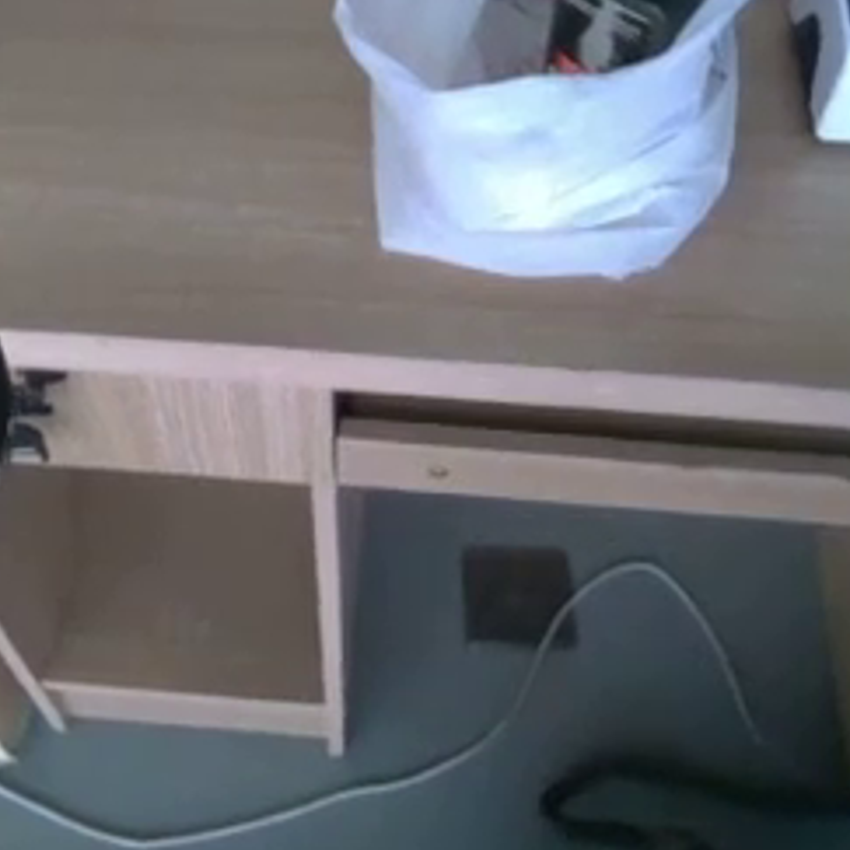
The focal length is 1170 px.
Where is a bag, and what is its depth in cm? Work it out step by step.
Location: (547, 173)
Opposite edges: (337, 20), (732, 20)
Size in pixels = 732 - 337 = 395 px
Real size: about 16.5 cm
Depth = focal length * real size / size in pixels = 1170 * 16.5 / 395 = 48.9 cm
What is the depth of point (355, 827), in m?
1.060
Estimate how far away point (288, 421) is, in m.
0.581
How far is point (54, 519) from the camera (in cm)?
102.6
